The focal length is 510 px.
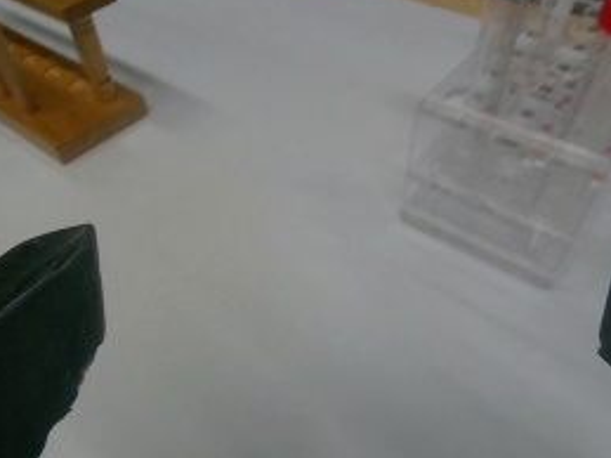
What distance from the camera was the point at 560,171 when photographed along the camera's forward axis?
20.2 centimetres

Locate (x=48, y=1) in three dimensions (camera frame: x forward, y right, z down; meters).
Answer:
(0.270, -0.139, -0.123)

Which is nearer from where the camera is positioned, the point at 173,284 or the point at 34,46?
the point at 173,284

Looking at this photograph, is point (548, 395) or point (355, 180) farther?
point (355, 180)

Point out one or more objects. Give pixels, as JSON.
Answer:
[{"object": "clear rack", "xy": [517, 156]}]

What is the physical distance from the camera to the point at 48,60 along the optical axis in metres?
0.37

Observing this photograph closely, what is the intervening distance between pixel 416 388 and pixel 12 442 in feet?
0.56

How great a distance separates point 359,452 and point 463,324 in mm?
73

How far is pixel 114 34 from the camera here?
42.4 cm

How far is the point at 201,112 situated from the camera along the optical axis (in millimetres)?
343

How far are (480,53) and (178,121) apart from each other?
0.643 feet

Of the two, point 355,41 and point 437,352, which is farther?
point 355,41

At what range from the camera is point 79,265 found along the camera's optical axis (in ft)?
0.25

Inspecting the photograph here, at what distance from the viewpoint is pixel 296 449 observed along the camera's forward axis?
0.631ft

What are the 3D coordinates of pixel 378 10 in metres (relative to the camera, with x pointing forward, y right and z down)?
(0.442, 0.064, -0.190)

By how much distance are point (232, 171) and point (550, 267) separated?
17.6 centimetres

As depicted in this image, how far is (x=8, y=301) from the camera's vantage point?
6.3 cm

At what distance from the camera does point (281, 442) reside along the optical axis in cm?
19.4
